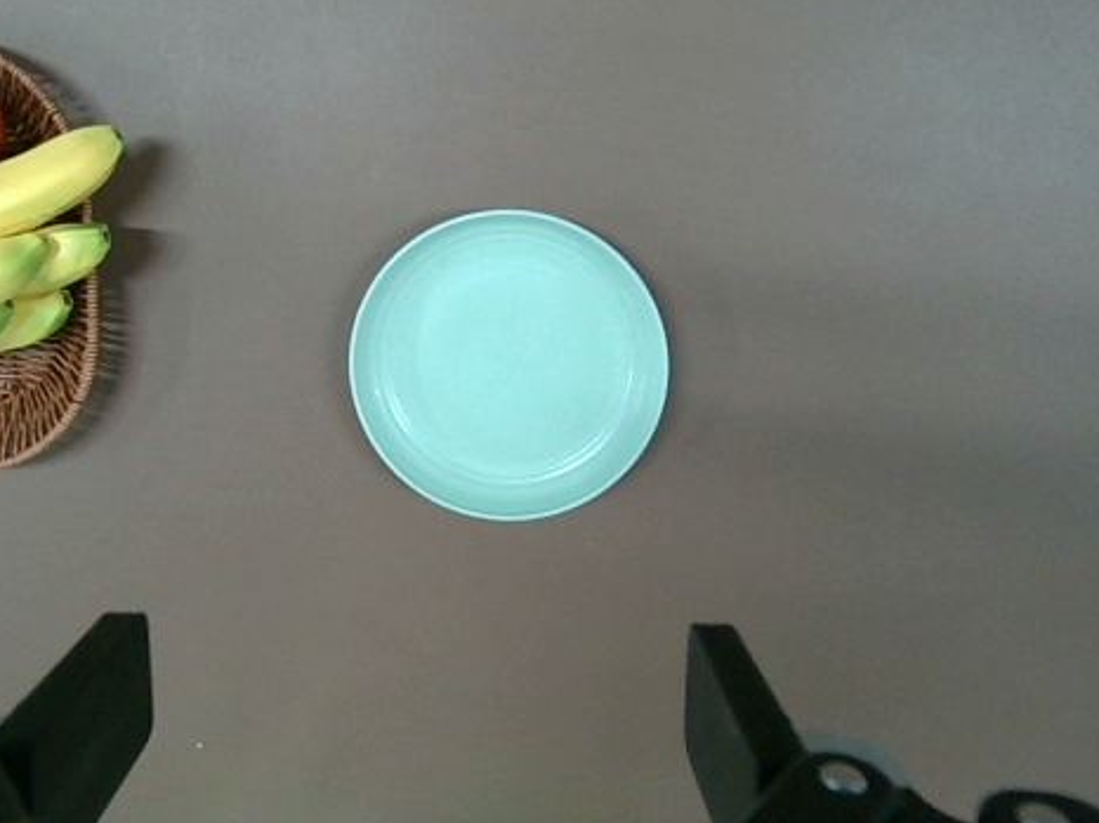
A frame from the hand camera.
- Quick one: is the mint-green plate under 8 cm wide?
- nope
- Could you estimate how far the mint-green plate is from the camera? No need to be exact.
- 59 cm
